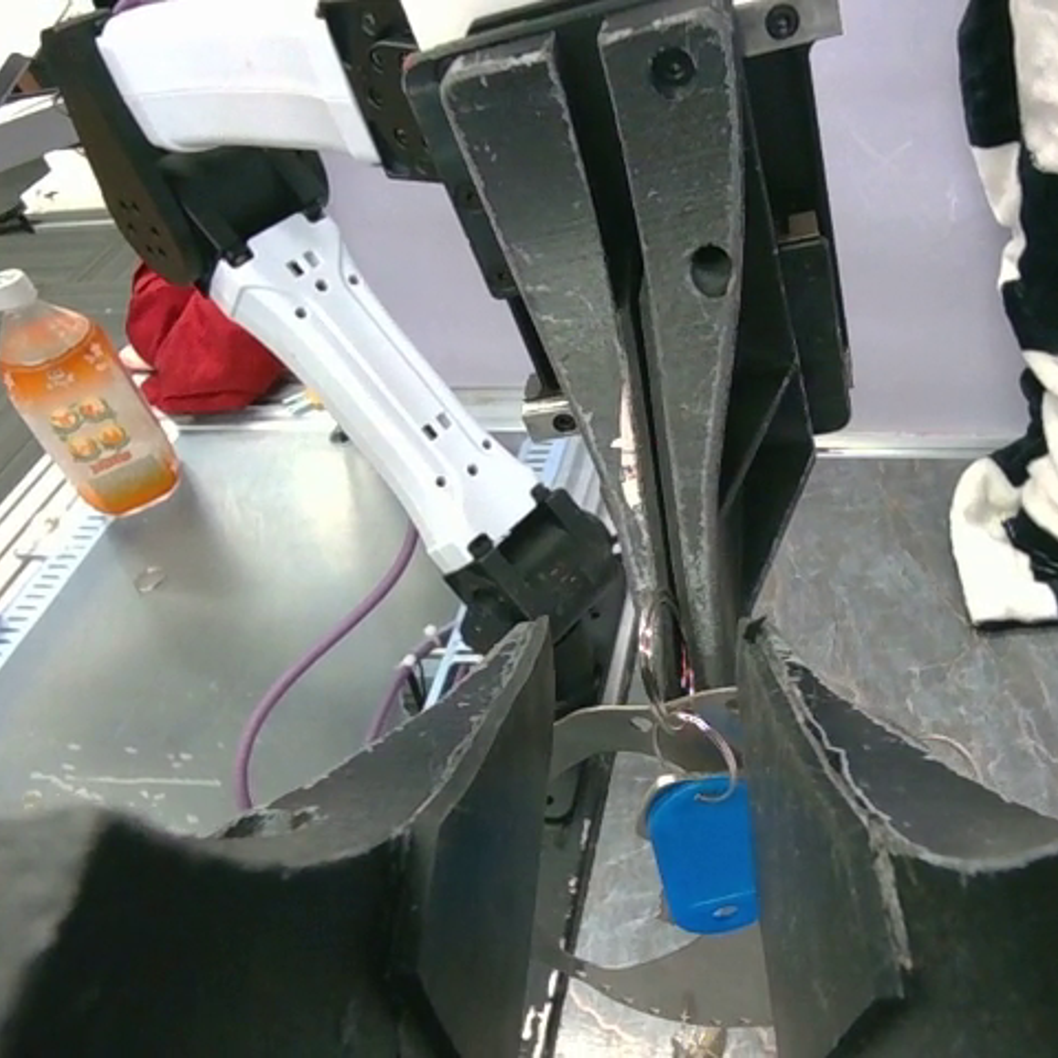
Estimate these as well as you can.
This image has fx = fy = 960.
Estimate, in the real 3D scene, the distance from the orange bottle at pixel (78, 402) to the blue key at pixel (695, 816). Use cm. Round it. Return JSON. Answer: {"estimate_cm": 72}
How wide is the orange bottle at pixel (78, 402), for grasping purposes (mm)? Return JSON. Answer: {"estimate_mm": 78}
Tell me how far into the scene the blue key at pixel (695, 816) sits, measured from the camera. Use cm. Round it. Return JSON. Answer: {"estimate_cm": 17}
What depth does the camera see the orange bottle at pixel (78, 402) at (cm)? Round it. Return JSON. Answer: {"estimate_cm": 72}
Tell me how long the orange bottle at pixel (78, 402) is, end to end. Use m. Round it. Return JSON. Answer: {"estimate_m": 0.20}
